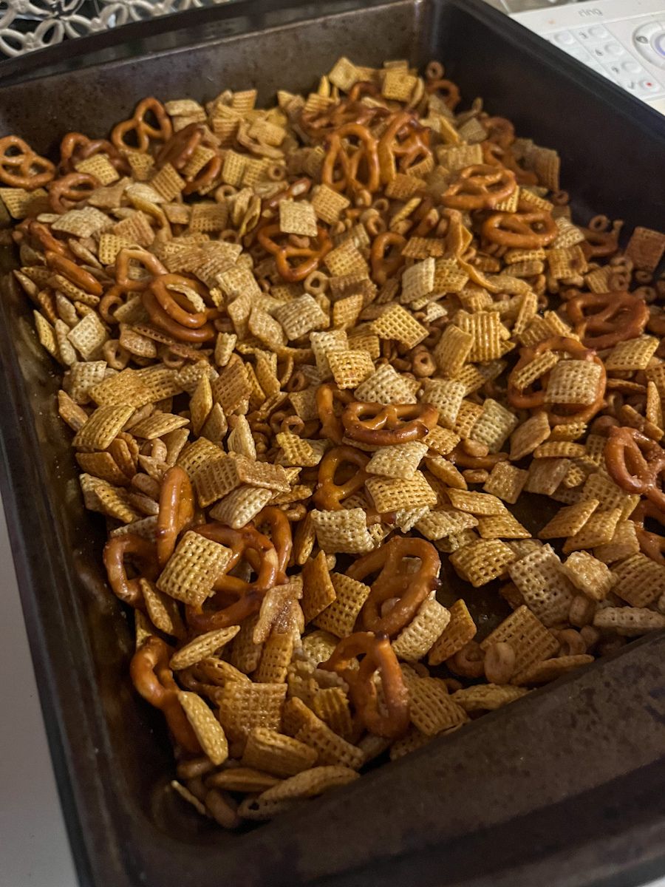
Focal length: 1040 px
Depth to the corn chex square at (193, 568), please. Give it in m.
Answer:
Close to 0.301 m.
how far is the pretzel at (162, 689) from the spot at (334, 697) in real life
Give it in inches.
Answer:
1.8 in
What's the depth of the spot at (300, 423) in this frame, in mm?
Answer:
It's 345 mm away.
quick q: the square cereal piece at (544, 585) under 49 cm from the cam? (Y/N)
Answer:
Y
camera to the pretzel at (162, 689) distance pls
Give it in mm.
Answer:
Looks like 284 mm.
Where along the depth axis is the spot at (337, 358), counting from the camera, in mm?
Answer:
I'd say 349 mm.
